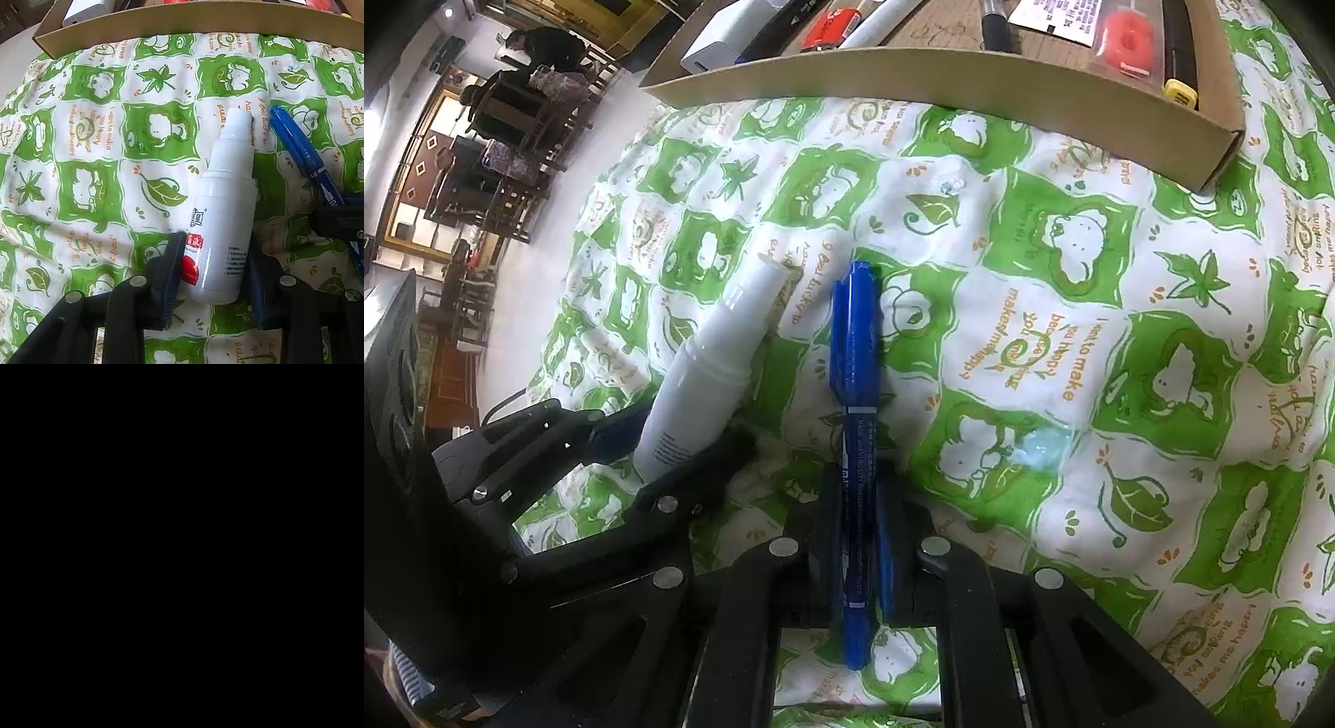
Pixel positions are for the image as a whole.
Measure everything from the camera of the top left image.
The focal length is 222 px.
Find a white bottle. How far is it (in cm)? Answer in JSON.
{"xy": [225, 208], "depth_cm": 9.3}
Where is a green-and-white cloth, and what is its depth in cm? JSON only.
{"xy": [80, 180], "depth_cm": 11.1}
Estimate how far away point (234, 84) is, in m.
0.130
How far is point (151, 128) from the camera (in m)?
0.120
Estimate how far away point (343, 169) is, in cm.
11.9
